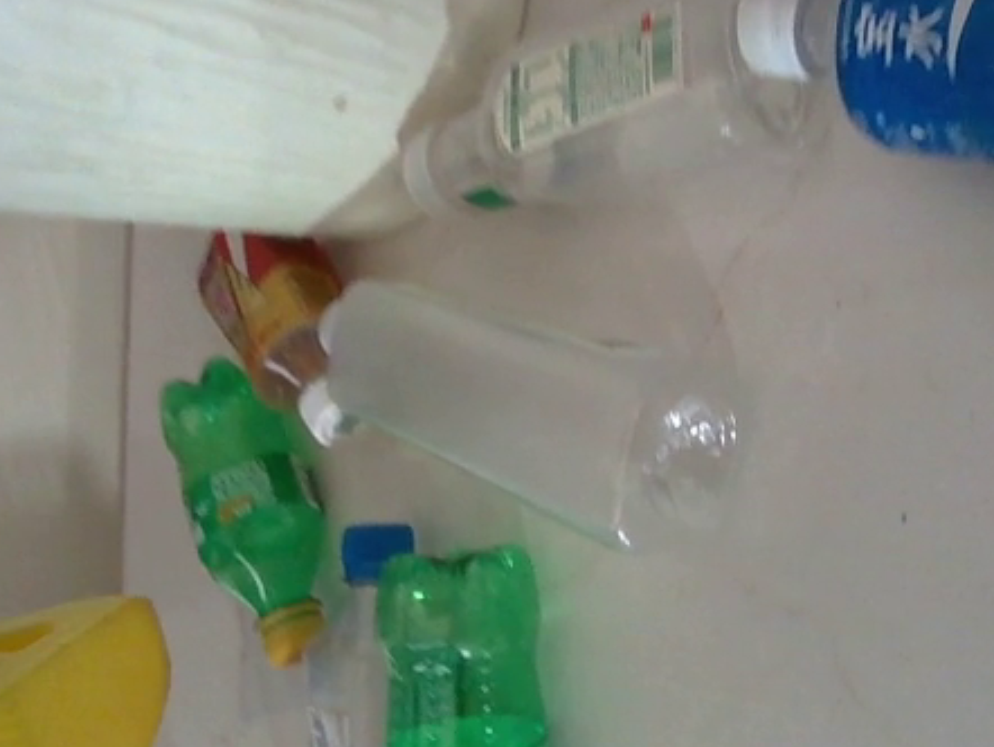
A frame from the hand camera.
**Question:** Hit the green bottle at (246, 453) from its right side, as seen in the image: would it move toward the picture's middle?
**Answer:** no

**Question:** Would a person facing the camera need to reach to their right to get the green bottle at (246, 453)?
**Answer:** yes

